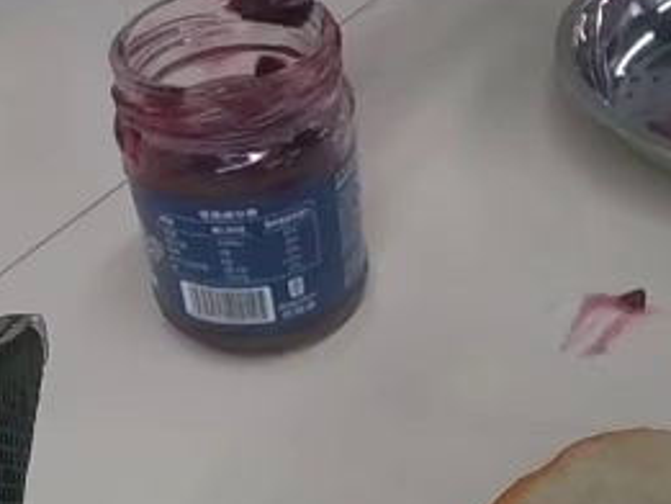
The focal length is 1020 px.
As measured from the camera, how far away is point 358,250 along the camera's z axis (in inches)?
10.48

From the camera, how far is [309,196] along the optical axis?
0.776 feet

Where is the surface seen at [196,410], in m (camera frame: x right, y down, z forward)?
(-0.035, 0.039, 0.252)

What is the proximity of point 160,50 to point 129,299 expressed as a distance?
0.270 ft

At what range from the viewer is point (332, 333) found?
0.878 ft

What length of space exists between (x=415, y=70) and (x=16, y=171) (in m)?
0.142

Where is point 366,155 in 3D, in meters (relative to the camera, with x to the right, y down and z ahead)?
(0.010, -0.031, 0.326)

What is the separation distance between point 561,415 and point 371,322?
0.056 m

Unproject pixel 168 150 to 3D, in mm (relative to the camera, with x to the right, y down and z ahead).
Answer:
(-37, -23, 226)

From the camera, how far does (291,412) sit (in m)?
0.249

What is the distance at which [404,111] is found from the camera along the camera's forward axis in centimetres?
34.4

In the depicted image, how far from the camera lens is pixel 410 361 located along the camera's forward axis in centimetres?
25.9

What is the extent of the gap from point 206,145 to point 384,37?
17.6cm

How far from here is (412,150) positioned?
326 mm

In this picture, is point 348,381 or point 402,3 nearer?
point 348,381

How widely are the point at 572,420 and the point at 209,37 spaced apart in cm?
12.2

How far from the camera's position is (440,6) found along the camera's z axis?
398 millimetres

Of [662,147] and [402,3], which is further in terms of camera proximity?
[402,3]

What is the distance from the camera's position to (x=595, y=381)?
0.811ft

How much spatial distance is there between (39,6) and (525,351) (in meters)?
0.277
